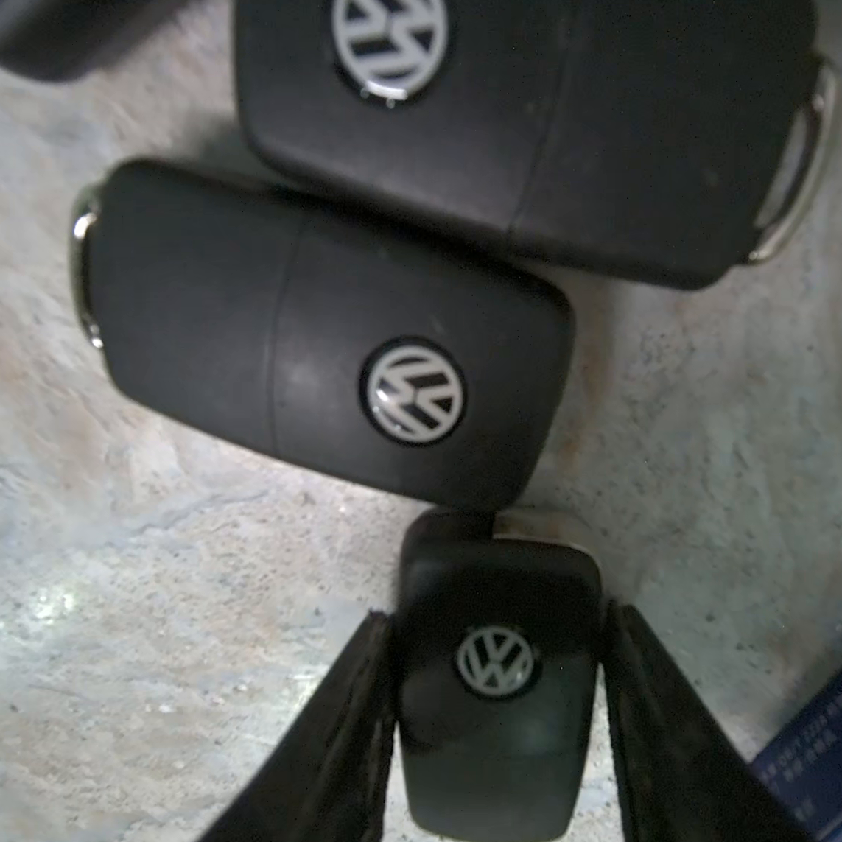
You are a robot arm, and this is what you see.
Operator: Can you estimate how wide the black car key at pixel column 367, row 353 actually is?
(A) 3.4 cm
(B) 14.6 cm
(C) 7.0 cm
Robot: A
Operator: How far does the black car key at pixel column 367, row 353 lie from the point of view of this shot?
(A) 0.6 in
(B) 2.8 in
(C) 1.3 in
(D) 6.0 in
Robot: B
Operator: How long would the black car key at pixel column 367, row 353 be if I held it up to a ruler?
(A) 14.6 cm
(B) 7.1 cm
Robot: B
